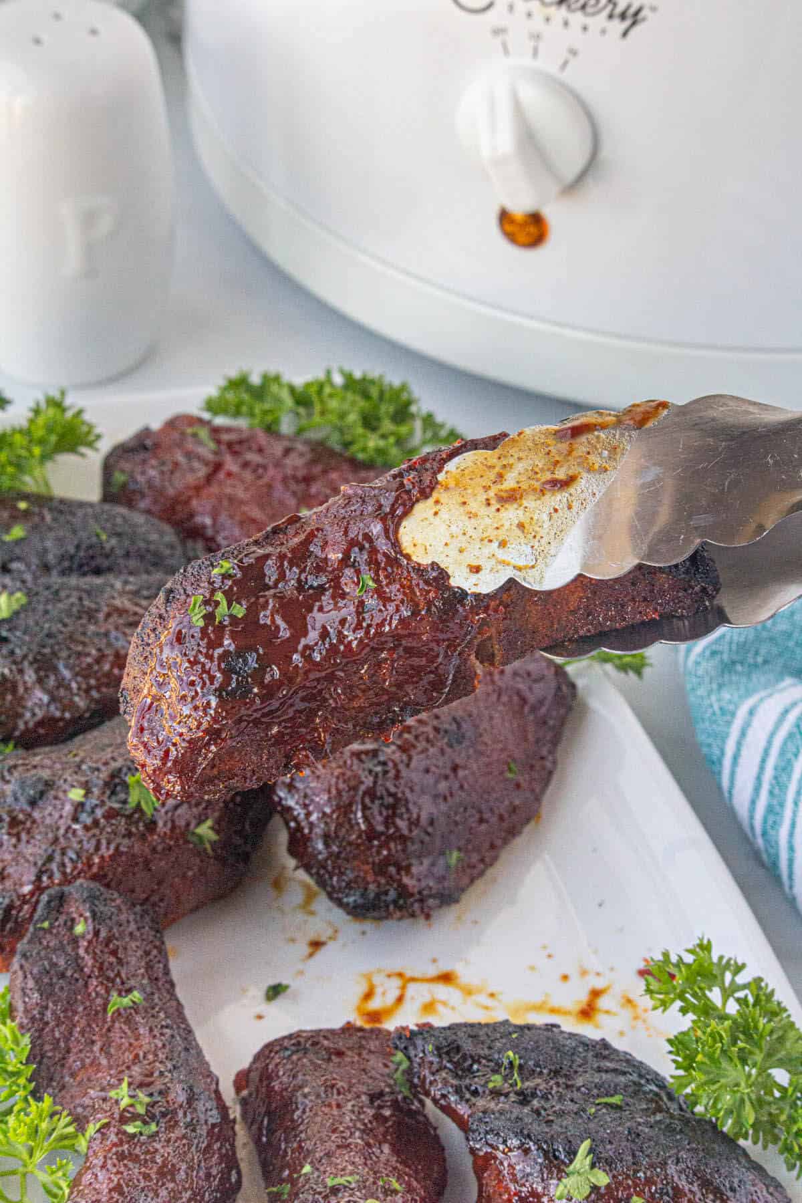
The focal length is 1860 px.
Q: does the slow cooker control knob sit further than 9.4 in away from the lens
True or false?
A: True.
Q: does the country style pork rib at x=341, y=637 sit further than 40 in away from the lens
True or false?
A: False.
Q: does the surface at x=649, y=212 sit further than 40 in away from the lens
True or false?
A: False.
Q: does the surface at x=63, y=555 sit further than 50 in away from the lens
True or false?
A: False.
